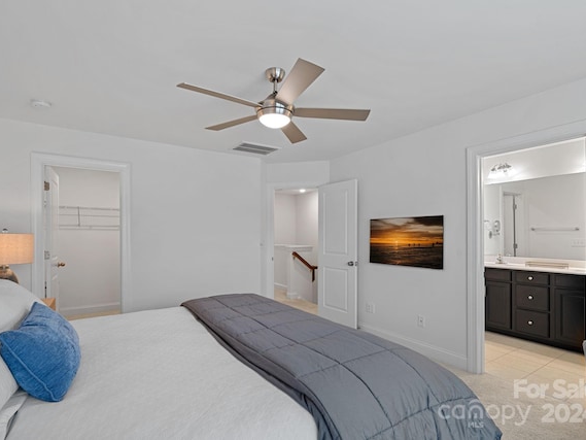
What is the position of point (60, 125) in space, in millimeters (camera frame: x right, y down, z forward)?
(-2348, -956, 3347)

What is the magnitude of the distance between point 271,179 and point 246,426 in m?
4.03

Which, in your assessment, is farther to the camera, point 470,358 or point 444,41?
point 470,358

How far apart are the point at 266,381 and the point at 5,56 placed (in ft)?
8.09

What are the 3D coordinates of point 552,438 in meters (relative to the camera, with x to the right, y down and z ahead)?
(1.63, 1.37, 2.11)

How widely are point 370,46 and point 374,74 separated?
37 centimetres

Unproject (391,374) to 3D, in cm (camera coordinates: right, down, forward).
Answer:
(43, 67, 146)

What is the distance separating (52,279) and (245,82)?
3063 mm

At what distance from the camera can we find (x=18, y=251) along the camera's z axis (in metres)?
2.68

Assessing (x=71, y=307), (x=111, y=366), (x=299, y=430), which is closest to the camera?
(x=299, y=430)

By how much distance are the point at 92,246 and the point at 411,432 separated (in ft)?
16.6

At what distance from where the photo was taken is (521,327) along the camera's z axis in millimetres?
3966

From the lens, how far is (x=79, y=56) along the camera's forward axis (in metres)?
2.06

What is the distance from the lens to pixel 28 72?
7.43ft

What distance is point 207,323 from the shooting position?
2277mm

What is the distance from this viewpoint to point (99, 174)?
5.05 m

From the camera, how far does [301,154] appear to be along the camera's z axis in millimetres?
4509

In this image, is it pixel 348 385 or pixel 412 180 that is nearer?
pixel 348 385

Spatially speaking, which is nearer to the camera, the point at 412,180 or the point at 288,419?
the point at 288,419

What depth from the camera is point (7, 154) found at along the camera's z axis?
10.5ft

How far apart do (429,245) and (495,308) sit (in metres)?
1.59

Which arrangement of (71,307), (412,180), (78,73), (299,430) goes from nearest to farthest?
(299,430), (78,73), (412,180), (71,307)

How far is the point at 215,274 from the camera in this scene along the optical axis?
172 inches
